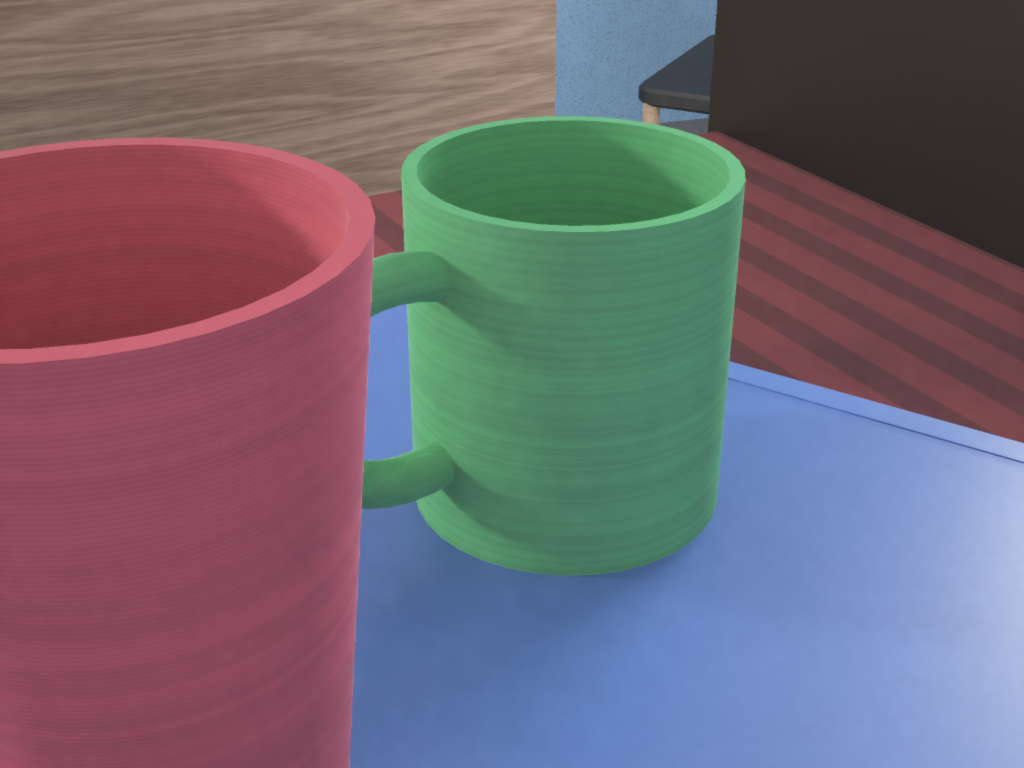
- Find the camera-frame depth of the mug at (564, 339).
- approx. 9.8 inches
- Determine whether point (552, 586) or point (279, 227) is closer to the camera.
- point (279, 227)
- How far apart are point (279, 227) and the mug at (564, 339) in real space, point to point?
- approx. 3.2 inches
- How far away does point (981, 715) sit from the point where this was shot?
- approx. 9.4 inches
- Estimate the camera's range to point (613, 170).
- approx. 11.8 inches
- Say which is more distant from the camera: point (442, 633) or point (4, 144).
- point (4, 144)
